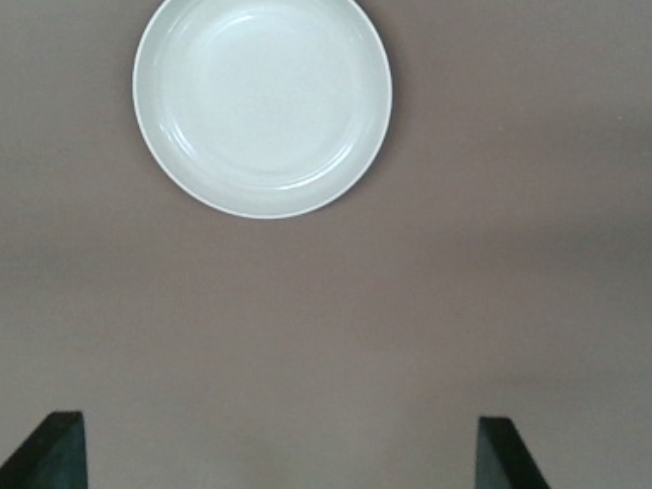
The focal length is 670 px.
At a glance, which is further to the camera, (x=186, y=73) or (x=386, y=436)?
(x=386, y=436)

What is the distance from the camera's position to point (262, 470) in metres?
0.67

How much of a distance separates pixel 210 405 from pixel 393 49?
36.7cm

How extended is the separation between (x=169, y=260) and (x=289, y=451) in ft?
0.73

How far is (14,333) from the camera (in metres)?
0.62

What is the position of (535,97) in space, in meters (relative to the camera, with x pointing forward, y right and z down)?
(0.512, 0.165, -0.116)

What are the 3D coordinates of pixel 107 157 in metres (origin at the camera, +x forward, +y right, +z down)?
(0.554, -0.183, -0.073)

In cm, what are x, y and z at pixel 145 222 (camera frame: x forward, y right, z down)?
(57.4, -15.5, -1.9)

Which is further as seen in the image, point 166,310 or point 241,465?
point 241,465

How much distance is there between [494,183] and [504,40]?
0.12 metres

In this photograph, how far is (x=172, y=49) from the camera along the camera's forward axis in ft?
1.66

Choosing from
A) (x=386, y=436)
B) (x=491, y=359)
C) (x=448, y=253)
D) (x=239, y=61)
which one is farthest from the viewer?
(x=386, y=436)

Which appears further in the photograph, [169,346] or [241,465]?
[241,465]

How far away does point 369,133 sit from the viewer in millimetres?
518

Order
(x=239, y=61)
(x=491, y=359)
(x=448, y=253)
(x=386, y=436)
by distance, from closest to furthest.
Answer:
(x=239, y=61) → (x=448, y=253) → (x=491, y=359) → (x=386, y=436)

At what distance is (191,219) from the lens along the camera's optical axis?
570mm

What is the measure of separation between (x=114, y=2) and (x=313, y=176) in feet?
0.68

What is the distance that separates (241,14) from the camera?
497 millimetres

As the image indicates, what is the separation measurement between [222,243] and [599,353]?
346mm

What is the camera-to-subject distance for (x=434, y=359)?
60.7 cm

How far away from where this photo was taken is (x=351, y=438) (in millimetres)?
645

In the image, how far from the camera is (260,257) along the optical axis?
0.58m

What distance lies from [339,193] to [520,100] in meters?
0.16
